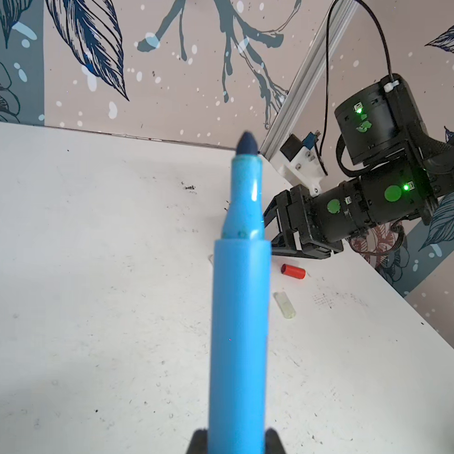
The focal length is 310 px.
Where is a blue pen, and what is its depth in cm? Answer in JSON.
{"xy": [242, 249], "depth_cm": 6.8}
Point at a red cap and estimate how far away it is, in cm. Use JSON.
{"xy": [291, 270], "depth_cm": 49.6}
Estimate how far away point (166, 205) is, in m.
0.485
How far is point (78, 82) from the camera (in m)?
0.508
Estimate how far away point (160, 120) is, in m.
0.641
